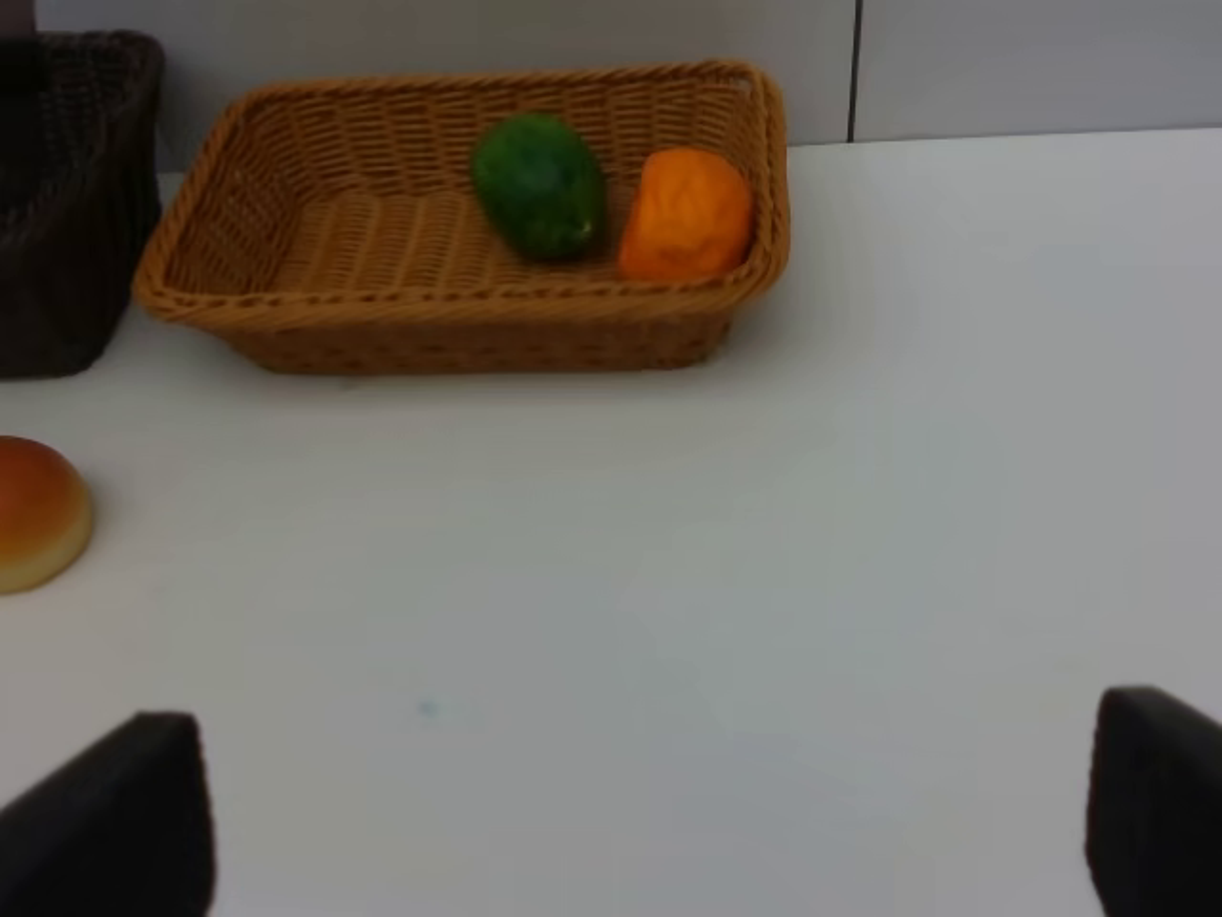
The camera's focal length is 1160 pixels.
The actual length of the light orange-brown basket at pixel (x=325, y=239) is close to 30.2 centimeters.
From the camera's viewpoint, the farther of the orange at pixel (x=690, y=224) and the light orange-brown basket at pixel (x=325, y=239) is the light orange-brown basket.
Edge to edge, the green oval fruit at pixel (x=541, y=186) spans 6.5 centimeters.
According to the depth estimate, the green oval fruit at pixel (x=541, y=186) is 59.9 centimeters from the camera.
